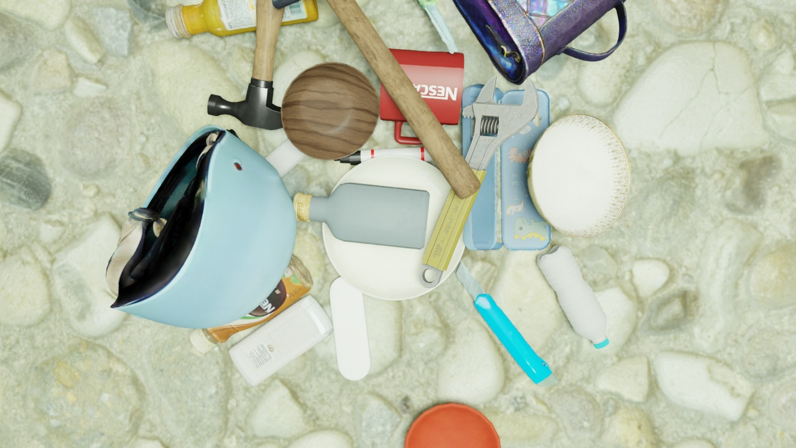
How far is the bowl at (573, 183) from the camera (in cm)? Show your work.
Endpoints: (578, 114), (578, 237)
True size: about 15.0 cm
Size in the image = 237 - 114 = 123 px
Focal length: about 570 px
Depth = focal length * true size / size in the image = 570 * 15.0 / 123 = 69.5 cm
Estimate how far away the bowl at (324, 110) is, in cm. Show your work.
Endpoints: (280, 110), (379, 110)
True size: about 12.0 cm
Size in the image = 379 - 280 = 99 px
Depth = focal length * true size / size in the image = 570 * 12.0 / 99 = 69.1 cm
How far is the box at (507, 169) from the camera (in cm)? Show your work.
Endpoints: (508, 90), (509, 250)
True size: about 20.3 cm
Size in the image = sqrt((509 - 508)^2 + (250 - 90)^2) = 160 px
Depth = focal length * true size / size in the image = 570 * 20.3 / 160 = 72.3 cm
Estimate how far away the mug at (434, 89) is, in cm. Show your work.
Endpoints: (419, 50), (419, 144)
True size: about 11.7 cm
Size in the image = 144 - 50 = 94 px
Depth = focal length * true size / size in the image = 570 * 11.7 / 94 = 70.9 cm
